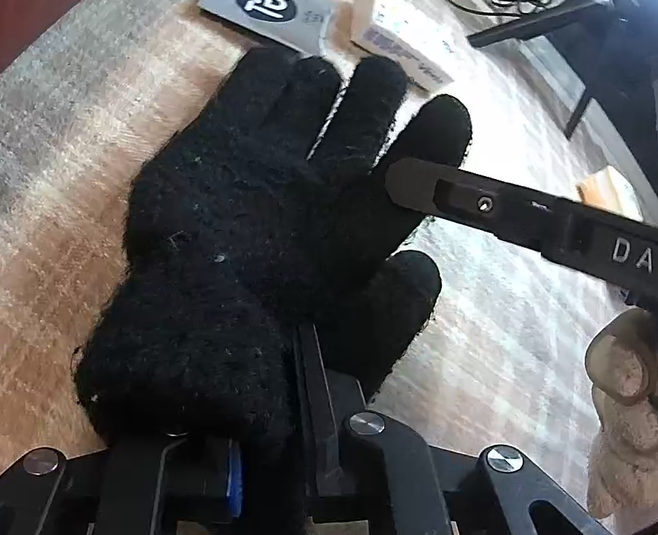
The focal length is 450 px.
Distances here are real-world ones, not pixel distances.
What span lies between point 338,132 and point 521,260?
0.175m

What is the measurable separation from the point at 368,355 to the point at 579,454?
231 mm

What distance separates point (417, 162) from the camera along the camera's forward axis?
15.7 cm

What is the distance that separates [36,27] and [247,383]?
157 millimetres

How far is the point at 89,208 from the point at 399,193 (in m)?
0.111

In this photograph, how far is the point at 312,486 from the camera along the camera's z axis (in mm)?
70

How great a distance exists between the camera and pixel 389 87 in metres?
0.197

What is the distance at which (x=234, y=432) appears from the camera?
0.277ft

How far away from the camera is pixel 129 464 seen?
0.067 meters

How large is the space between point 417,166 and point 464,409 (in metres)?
0.127

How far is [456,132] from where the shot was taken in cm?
15.7

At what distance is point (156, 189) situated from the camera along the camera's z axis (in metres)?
0.127

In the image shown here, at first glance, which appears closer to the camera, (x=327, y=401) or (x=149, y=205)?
(x=327, y=401)

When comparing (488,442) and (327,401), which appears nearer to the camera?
(327,401)

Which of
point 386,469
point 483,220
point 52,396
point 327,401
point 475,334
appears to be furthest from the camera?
point 475,334

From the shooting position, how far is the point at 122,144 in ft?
0.491

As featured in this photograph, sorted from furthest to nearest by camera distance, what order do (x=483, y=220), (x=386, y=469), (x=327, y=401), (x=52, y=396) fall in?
(x=483, y=220) > (x=52, y=396) > (x=327, y=401) > (x=386, y=469)

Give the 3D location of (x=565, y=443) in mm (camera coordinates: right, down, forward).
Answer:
(167, 125, 265)

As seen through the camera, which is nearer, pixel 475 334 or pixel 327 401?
pixel 327 401

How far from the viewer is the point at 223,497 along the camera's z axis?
0.225 ft

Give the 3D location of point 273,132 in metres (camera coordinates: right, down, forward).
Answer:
(-0.021, -0.052, 0.167)

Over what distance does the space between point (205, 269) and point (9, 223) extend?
2.74 inches

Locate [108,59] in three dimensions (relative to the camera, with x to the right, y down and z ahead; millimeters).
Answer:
(-91, -86, 155)
